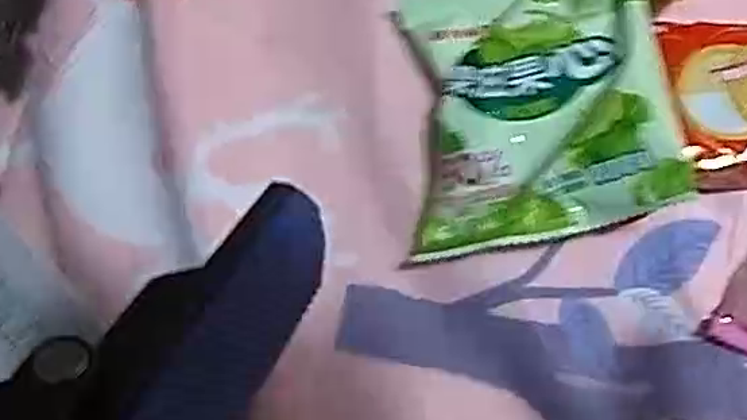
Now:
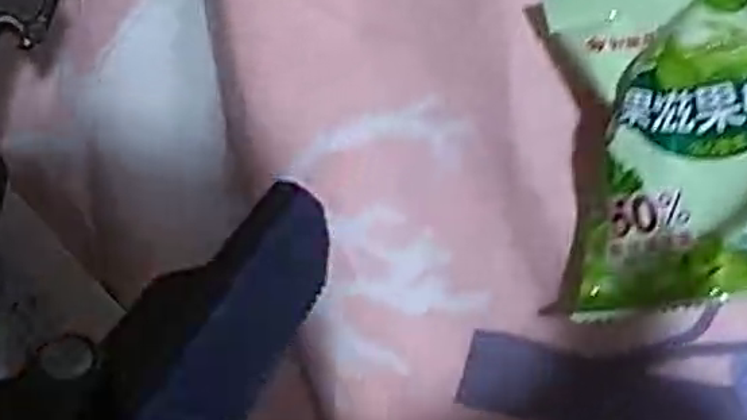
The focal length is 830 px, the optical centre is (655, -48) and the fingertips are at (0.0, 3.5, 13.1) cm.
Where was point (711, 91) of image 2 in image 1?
[522, 63]
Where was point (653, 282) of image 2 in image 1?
[478, 228]
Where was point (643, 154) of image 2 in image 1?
[467, 118]
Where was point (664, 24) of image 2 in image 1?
[497, 16]
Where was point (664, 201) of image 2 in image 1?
[486, 158]
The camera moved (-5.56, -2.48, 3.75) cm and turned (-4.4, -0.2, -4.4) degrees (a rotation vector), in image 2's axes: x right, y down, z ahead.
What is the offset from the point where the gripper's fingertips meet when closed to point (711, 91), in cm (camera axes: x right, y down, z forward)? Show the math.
Match in image 1: (522, 63)
Lens distortion: small
Corrected for the turn = (522, 63) rotated by (4.4, 0.2, 4.4) degrees = (520, -12)
Disparity in x = 520 − 711 = -191 px
Pixels from centre = 520 − 655 = -135 px
Depth = (focal length × move right − pixels from centre × move ahead) / disparity = (830 × (-5.56) − (-135) × 3.75) / (-191) = (-4614.8 − (-506.25)) / (-191) = -4108.55 / (-191) = 21.5 cm
Right of the camera = (x − centre x) × depth / focal length = (711 − 655) × 21.5 / 830 = 1.5 cm
Down from the camera = (y − centre y) × depth / focal length = (91 − (-48)) × 21.5 / 830 = 3.6 cm
Offset = (right, down, depth) − fingertips = (1.5, 3.6, 21.5) − (0.0, 3.5, 13.1) = (1.5, 0.1, 8.4) cm
Between the fingers? no
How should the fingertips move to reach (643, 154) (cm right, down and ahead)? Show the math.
Match in image 1: (467, 118)
Lens distortion: small
Corrected for the turn = (467, 118) rotated by (4.4, 0.2, 4.4) degrees = (463, 38)
Disparity in x = 463 − 643 = -180 px
Pixels from centre = 463 − 655 = -192 px
Depth = (focal length × move right − pixels from centre × move ahead) / disparity = (830 × (-5.56) − (-192) × 3.75) / (-180) = (-4614.8 − (-720)) / (-180) = -3894.8 / (-180) = 21.6 cm
Right of the camera = (x − centre x) × depth / focal length = (643 − 655) × 21.6 / 830 = -0.3 cm
Down from the camera = (y − centre y) × depth / focal length = (154 − (-48)) × 21.6 / 830 = 5.3 cm
Offset = (right, down, depth) − fingertips = (-0.3, 5.3, 21.6) − (0.0, 3.5, 13.1) = (-0.3, 1.8, 8.5) cm
Between the fingers? no
